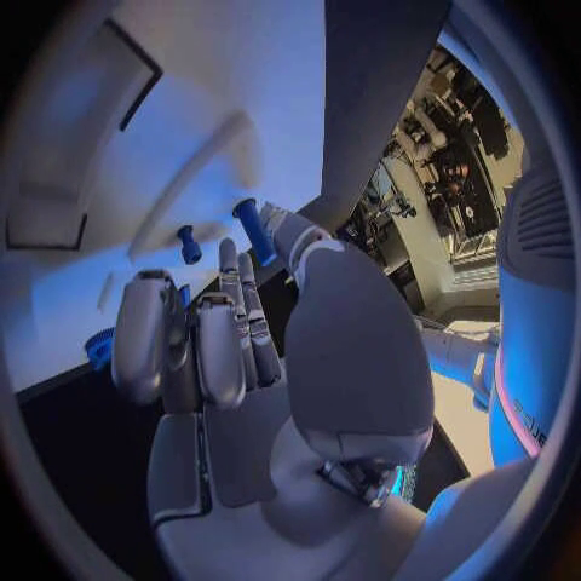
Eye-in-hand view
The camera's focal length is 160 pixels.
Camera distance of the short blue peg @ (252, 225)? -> ~4.5 inches
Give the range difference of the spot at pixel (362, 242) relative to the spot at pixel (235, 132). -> ~20.3 inches
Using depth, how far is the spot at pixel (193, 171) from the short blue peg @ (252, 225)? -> ~2.1 inches
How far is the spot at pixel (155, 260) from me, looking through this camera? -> ~4.0 inches
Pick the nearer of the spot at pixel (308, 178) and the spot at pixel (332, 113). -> The spot at pixel (332, 113)
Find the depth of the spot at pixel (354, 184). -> ~9.8 inches
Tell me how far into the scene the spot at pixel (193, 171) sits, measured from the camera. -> ~2.7 inches
